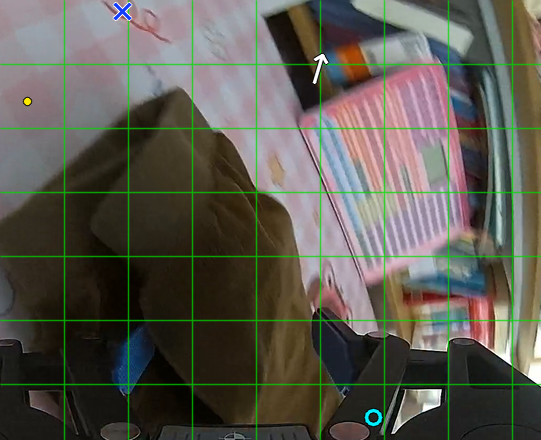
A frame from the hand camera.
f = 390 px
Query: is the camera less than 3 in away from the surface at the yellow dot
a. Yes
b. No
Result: b
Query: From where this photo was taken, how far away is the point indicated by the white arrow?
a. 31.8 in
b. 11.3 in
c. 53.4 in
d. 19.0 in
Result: d
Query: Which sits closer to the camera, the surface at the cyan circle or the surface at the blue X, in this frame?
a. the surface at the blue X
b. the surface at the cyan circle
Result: b
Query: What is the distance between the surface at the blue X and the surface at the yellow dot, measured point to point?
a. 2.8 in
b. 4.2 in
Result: b
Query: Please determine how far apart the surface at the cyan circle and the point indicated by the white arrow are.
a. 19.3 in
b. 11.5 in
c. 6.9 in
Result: a
